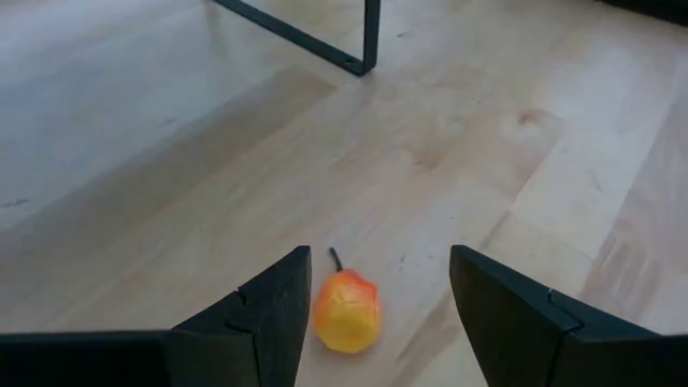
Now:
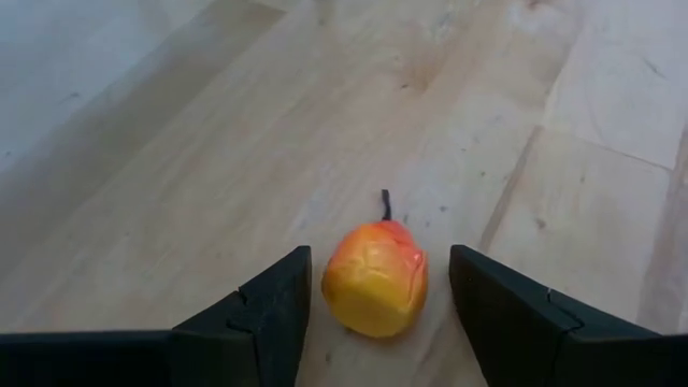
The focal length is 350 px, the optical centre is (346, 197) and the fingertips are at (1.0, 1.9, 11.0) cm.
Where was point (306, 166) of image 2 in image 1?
[338, 207]
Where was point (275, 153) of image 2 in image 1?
[316, 194]
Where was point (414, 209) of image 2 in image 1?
[410, 253]
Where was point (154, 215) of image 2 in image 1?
[220, 224]
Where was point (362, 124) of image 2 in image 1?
[382, 185]
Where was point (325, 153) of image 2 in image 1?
[352, 201]
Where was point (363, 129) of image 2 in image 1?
[382, 189]
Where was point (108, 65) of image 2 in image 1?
[194, 102]
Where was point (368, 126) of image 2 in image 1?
[386, 187]
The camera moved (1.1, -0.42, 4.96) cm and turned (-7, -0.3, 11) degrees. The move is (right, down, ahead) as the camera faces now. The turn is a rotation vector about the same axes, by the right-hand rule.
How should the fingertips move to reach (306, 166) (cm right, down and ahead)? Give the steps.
Same point in image 1: (338, 207)
Lens distortion: small
Without the rotation = (338, 207) rotated by (7, 0.3, -11) degrees = (338, 166)
Shift in x = 338 - 306 = 32 px
Pixels from centre = 338 - 346 = -8 px
Depth = (focal length * move right - pixels from centre * move ahead) / shift = (350 * 1.1 - (-8) * 4.96) / 32 = (385 - (-39.68)) / 32 = 424.68 / 32 = 13.3 cm
Right of the camera = (x - centre x) * depth / focal length = (306 - 346) * 13.3 / 350 = -1.5 cm
Down from the camera = (y - centre y) * depth / focal length = (166 - 197) * 13.3 / 350 = -1.2 cm
From the fingertips = (right, down, depth) - fingertips = (-1.5, -1.2, 13.3) - (1.0, 1.9, 11.0) = (-2.5, -3.1, 2.3) cm
Between the fingers? no
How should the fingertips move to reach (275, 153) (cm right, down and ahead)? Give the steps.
Same point in image 1: (316, 194)
Lens distortion: small
Without the rotation = (316, 194) rotated by (7, 0.3, -11) degrees = (313, 157)
Shift in x = 313 - 275 = 38 px
Pixels from centre = 313 - 346 = -33 px
Depth = (focal length * move right - pixels from centre * move ahead) / shift = (350 * 1.1 - (-33) * 4.96) / 38 = (385 - (-163.68)) / 38 = 548.68 / 38 = 14.4 cm
Right of the camera = (x - centre x) * depth / focal length = (275 - 346) * 14.4 / 350 = -2.9 cm
Down from the camera = (y - centre y) * depth / focal length = (153 - 197) * 14.4 / 350 = -1.8 cm
From the fingertips = (right, down, depth) - fingertips = (-2.9, -1.8, 14.4) - (1.0, 1.9, 11.0) = (-3.9, -3.7, 3.4) cm
Between the fingers? no
